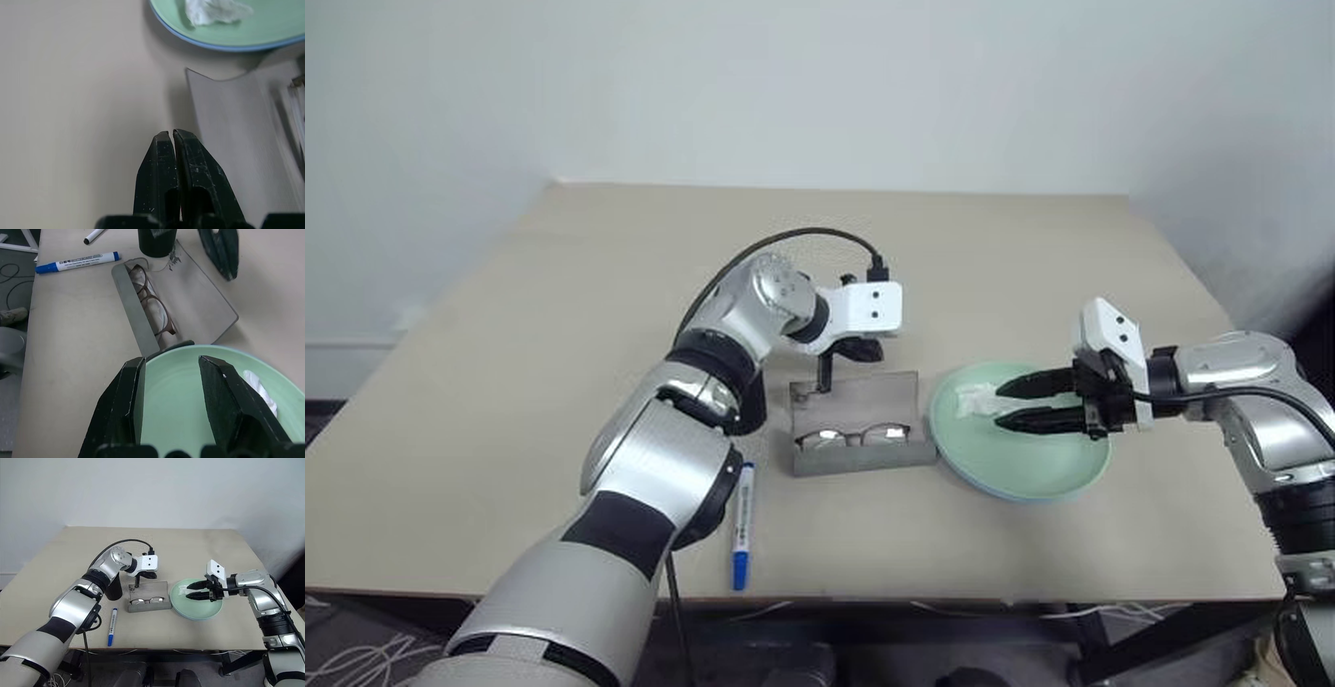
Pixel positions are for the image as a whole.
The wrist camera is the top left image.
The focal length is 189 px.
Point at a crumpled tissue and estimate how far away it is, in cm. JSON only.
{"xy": [217, 10], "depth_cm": 16.2}
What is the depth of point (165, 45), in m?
0.189
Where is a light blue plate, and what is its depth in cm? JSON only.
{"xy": [224, 47], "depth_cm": 13.9}
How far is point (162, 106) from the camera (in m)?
0.166
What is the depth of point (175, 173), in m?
0.065
